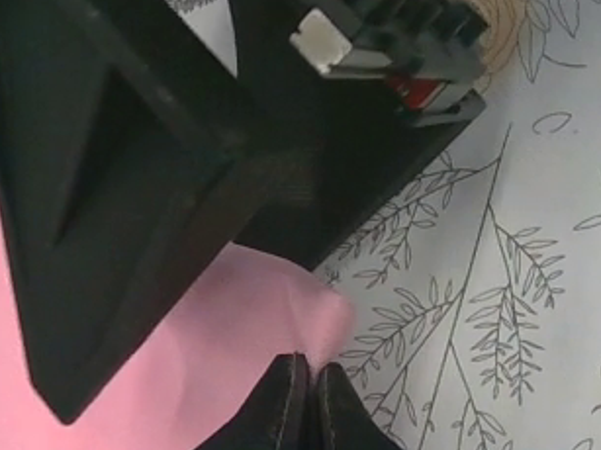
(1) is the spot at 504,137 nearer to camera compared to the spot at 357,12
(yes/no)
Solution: no
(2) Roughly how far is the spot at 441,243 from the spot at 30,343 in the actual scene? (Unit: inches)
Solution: About 4.6 inches, straight-line.
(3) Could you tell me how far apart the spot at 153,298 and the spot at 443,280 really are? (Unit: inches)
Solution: Best guess: 4.2 inches.
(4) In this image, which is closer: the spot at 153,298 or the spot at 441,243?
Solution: The spot at 153,298 is nearer the lens.
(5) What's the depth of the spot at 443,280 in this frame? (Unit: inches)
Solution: The depth is 8.4 inches.
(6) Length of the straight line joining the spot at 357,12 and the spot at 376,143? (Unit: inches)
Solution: I'd say 3.4 inches.
